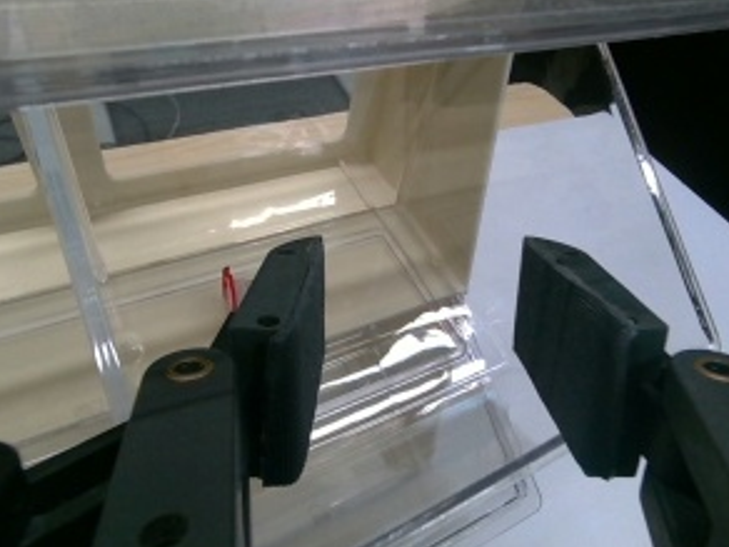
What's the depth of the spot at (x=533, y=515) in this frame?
Roughly 29.1 centimeters.

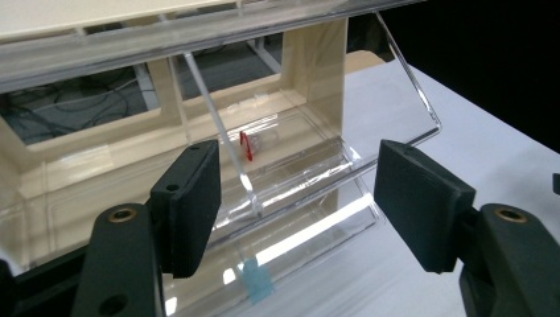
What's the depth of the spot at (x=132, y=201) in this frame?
Roughly 21.3 centimeters.

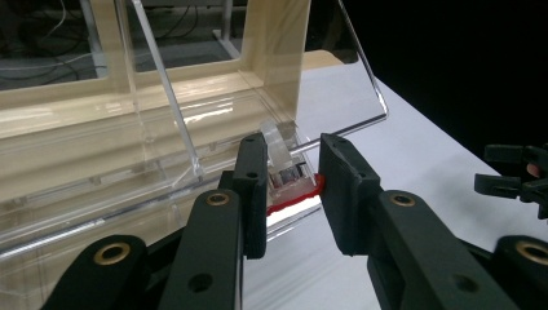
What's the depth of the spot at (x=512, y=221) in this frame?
Roughly 41.8 centimeters.

